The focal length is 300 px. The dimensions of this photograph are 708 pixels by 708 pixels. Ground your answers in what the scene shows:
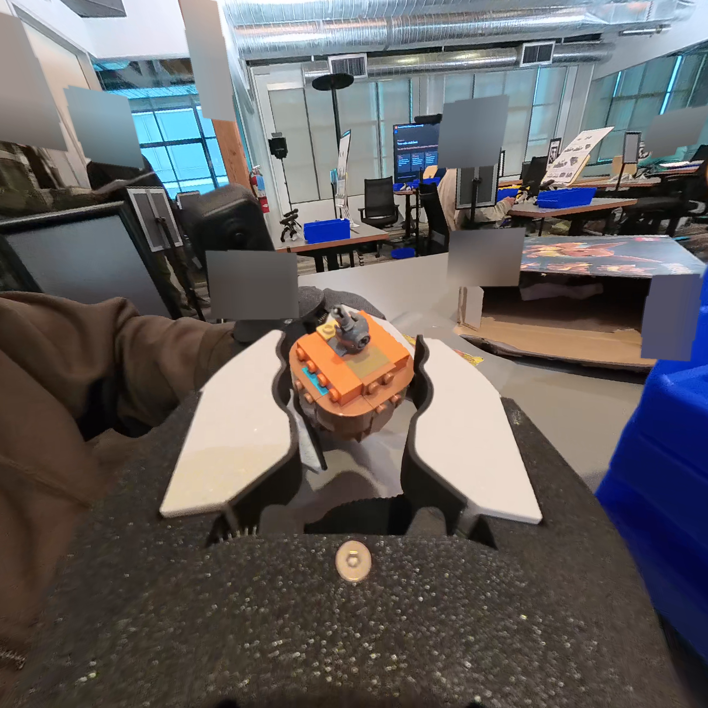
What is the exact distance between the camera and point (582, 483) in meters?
0.068

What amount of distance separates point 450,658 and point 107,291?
894 mm

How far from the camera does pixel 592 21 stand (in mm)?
4333

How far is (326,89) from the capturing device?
2.940 meters

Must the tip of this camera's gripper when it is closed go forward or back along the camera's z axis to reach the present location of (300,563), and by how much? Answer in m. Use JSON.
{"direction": "back", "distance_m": 0.095}

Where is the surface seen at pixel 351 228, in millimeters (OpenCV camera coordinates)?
(-18, -941, 2232)

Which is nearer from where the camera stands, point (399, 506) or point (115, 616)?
point (115, 616)

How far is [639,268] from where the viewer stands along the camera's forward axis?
0.361 meters

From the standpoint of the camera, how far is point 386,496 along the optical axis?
22.4 centimetres

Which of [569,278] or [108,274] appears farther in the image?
[108,274]

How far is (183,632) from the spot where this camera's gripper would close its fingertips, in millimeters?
116

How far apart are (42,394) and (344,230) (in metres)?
1.780

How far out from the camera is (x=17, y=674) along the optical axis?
150 mm

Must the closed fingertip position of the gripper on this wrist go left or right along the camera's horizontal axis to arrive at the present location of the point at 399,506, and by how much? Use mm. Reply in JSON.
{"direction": "right", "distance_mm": 34}

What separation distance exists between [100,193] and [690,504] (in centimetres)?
261.6

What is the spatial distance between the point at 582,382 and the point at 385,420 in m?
0.292

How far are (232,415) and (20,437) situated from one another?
259 millimetres

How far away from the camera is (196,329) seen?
0.335m

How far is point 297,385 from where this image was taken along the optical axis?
0.121m

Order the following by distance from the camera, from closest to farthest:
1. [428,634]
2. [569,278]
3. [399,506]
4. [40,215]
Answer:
1. [428,634]
2. [399,506]
3. [569,278]
4. [40,215]

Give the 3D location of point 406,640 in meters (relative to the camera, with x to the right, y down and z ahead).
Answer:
(0.007, 0.040, 0.042)

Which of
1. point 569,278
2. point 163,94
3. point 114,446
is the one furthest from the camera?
point 163,94

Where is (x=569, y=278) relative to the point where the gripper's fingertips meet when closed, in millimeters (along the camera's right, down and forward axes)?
(360, -118, 352)

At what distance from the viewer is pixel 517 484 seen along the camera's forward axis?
6.7cm

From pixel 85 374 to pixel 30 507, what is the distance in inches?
5.59

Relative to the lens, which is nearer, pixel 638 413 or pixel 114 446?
pixel 638 413

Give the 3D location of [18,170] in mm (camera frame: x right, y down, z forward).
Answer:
(-2236, -1222, 1978)
